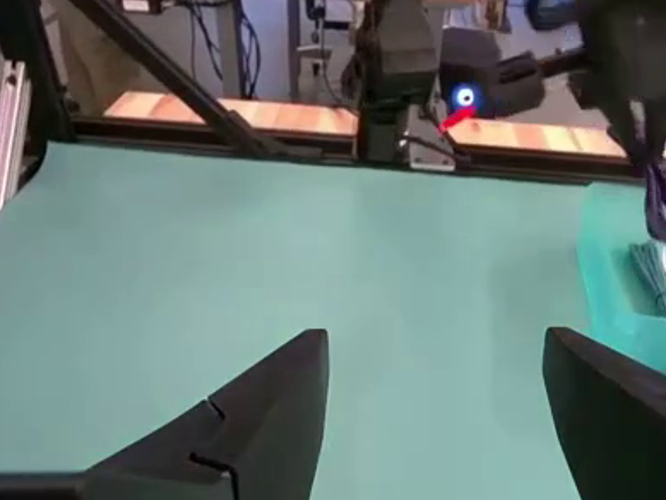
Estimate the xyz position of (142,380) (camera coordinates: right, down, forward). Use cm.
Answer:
(-13.1, 9.2, 40.3)

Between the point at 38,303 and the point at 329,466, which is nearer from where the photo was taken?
the point at 329,466

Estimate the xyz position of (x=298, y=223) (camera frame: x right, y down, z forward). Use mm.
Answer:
(-31, -26, 549)

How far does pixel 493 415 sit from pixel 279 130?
0.44 meters

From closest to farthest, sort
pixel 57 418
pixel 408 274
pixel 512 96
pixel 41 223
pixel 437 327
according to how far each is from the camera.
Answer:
pixel 512 96
pixel 57 418
pixel 437 327
pixel 408 274
pixel 41 223

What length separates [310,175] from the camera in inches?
24.20

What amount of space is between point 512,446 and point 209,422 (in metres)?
0.34

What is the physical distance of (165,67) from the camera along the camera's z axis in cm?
57.6

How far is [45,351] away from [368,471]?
25.1 centimetres

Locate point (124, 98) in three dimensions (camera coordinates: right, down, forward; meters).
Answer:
(-0.270, -0.198, 0.766)

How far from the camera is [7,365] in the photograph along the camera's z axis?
0.41 metres

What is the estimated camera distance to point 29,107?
24.12 inches

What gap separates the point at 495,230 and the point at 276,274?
0.22 m

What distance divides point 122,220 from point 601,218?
45.6cm

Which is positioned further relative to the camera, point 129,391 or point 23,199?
point 23,199

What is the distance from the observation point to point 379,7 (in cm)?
52.6

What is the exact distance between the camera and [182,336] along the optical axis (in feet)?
1.43

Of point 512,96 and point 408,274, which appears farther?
point 408,274

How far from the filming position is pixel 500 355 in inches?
16.53

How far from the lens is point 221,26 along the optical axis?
5.097 ft

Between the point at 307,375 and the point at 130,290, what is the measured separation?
0.42m

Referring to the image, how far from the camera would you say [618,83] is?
0.28m

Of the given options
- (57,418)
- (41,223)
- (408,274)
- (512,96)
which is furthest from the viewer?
(41,223)
